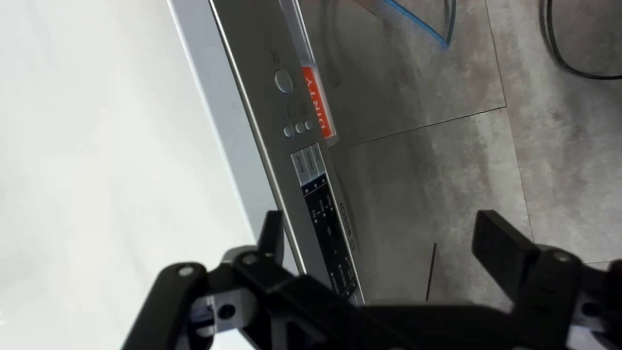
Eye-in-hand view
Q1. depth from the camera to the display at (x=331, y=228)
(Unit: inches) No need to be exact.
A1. The camera sees the display at (x=331, y=228) at a depth of 13 inches.

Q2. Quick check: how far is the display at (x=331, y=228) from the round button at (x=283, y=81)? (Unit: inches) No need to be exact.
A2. In the real scene, the display at (x=331, y=228) and the round button at (x=283, y=81) are separated by 5 inches, point to point.

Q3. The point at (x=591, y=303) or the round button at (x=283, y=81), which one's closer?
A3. Comparing the round button at (x=283, y=81) with the point at (x=591, y=303), the nearer to the camera is the point at (x=591, y=303).

